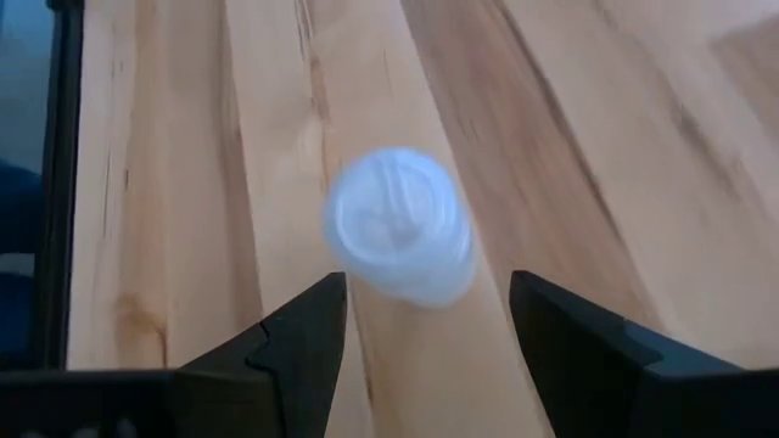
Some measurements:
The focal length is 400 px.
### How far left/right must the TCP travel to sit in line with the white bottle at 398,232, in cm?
Left by 1.0 centimeters

